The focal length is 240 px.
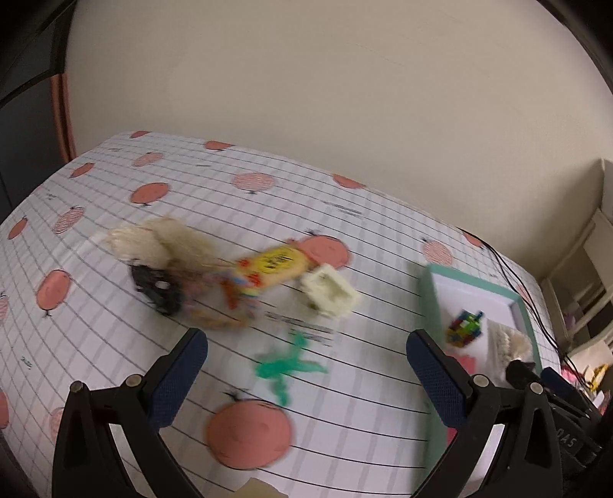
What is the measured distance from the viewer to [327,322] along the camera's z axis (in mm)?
228

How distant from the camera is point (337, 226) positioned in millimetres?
330

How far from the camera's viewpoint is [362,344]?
218mm

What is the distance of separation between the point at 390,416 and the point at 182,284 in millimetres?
228

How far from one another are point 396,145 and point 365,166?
80 mm

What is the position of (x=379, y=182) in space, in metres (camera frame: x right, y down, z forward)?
(0.155, -0.169, 0.451)

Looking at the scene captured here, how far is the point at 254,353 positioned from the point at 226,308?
0.172 feet

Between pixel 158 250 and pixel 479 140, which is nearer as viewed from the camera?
pixel 158 250

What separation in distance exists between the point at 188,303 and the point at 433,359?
0.679 ft

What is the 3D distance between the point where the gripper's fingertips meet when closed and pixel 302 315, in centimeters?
9.9

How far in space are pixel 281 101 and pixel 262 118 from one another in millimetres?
59

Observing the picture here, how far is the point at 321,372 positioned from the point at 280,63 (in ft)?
1.735

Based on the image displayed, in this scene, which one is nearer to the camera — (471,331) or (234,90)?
(471,331)

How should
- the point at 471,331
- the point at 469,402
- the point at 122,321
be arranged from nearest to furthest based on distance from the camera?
the point at 469,402, the point at 122,321, the point at 471,331

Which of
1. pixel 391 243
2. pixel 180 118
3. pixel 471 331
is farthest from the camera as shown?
pixel 180 118

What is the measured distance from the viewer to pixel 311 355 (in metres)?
0.202

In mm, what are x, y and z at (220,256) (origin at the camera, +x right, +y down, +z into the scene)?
(-96, -9, 255)

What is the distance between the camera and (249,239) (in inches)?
11.05

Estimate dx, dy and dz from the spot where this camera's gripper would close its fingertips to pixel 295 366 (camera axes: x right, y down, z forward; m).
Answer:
(-0.008, 0.055, 0.061)

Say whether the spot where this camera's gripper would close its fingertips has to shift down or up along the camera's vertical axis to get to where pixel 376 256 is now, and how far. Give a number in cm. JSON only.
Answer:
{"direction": "up", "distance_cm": 4.4}

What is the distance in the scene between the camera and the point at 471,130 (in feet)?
1.039

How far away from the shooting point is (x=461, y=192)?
406mm

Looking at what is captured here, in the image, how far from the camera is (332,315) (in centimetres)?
21.1

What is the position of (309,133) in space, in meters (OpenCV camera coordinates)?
(0.008, -0.267, 0.431)

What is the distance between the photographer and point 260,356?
19.2 centimetres

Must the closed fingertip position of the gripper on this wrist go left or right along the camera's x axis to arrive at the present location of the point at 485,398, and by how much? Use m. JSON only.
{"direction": "right", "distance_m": 0.060}

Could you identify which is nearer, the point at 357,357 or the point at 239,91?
the point at 357,357
